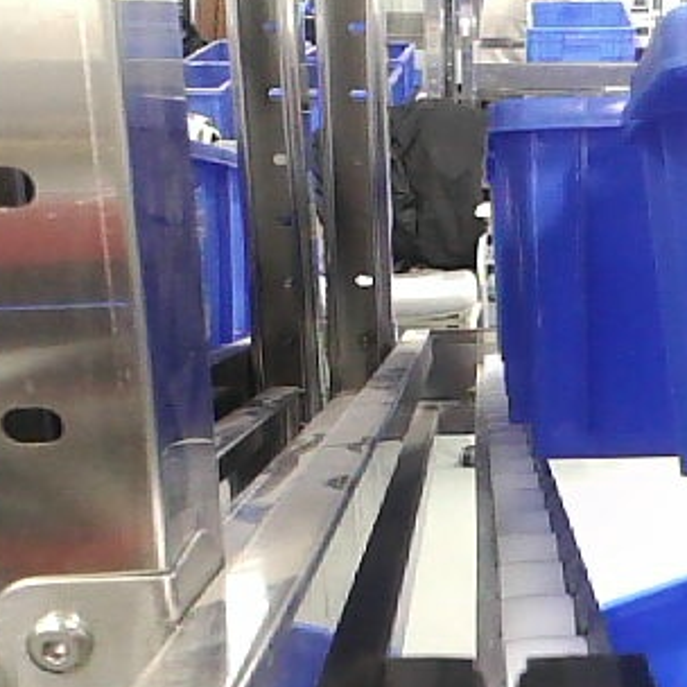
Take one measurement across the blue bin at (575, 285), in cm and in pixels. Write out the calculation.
Actual size: about 17.0 cm
Edge pixels: (553, 98), (595, 454)
Size in pixels = sqrt((595 - 553)^2 + (454 - 98)^2) = 358 px
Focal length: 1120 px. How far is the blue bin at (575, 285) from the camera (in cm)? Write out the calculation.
Distance from the camera = focal length * actual size / size in pixels = 1120 * 17.0 / 358 = 53.2 cm
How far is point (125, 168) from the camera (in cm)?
22.6
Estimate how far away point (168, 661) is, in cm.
22.8
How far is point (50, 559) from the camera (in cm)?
24.9
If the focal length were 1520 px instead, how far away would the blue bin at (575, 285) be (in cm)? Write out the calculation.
Distance from the camera = focal length * actual size / size in pixels = 1520 * 17.0 / 358 = 72.2 cm
